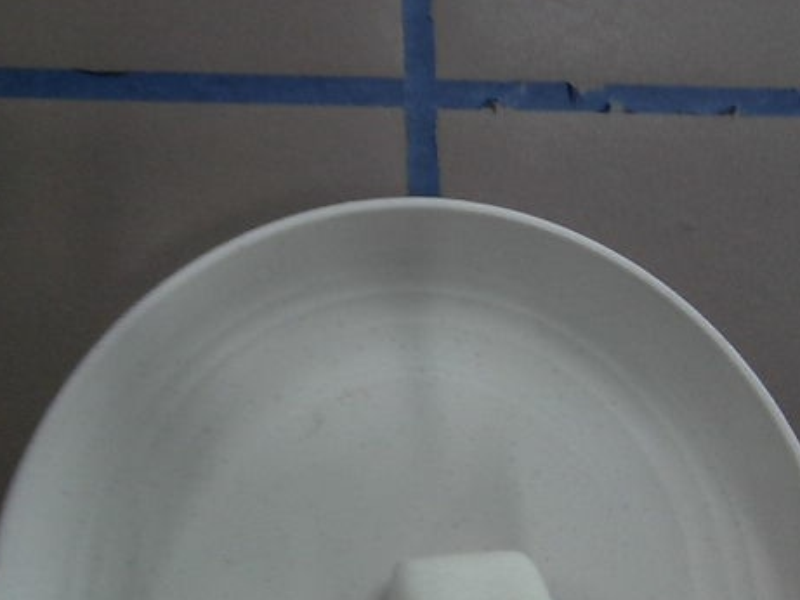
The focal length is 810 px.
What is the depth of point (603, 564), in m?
0.21
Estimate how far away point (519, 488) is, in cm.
21.7
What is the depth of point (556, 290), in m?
0.23
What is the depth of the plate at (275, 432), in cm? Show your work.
True size ≈ 18.7 cm
Opposite edges: (35, 436), (793, 436)
Size in the image = 793 - 35 = 758 px
Distance from the camera = focal length · true size / size in the image = 810 · 18.7 / 758 = 20.0 cm
